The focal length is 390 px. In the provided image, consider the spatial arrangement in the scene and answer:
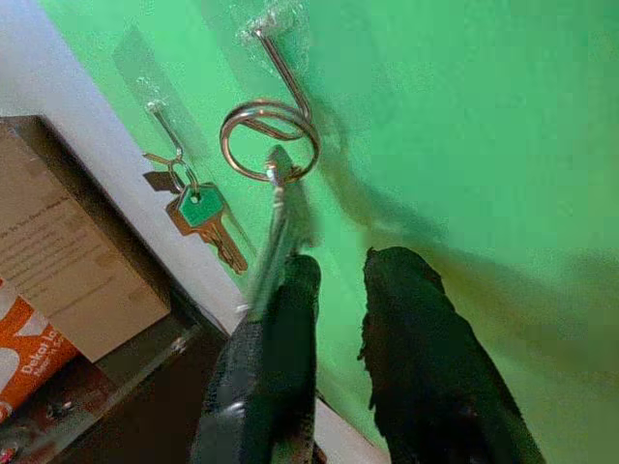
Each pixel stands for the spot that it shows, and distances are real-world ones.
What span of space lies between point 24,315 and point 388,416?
2.679ft

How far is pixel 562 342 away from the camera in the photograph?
0.086 m

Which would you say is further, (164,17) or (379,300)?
(164,17)

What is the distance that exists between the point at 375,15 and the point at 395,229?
5.2 centimetres

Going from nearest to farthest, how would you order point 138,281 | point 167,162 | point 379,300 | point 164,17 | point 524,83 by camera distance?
point 524,83, point 379,300, point 164,17, point 167,162, point 138,281

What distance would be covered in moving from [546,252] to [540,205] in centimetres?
1.1

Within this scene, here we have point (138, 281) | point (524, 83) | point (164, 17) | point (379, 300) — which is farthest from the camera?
point (138, 281)

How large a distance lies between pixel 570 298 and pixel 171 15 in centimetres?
13.0

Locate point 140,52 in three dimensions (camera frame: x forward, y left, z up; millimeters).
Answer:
(159, 68, 71)

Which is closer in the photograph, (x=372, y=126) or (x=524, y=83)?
(x=524, y=83)

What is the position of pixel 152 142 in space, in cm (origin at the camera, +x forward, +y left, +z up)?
(23.5, 9.4, 5.1)

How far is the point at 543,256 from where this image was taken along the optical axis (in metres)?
0.076

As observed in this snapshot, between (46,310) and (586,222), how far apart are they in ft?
2.598

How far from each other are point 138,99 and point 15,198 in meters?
0.550

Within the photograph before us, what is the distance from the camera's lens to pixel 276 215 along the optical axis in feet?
0.325

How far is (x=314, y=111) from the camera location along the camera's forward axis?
0.310ft

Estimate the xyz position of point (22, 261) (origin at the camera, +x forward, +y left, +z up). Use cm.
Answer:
(63.5, 46.4, -5.5)

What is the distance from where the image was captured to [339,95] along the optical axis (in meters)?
0.086

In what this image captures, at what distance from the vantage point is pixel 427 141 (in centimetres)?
7.8

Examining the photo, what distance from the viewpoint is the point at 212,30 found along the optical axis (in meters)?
0.105

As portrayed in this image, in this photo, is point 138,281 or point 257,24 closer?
point 257,24

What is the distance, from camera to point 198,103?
148mm

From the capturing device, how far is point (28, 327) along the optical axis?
0.695 metres
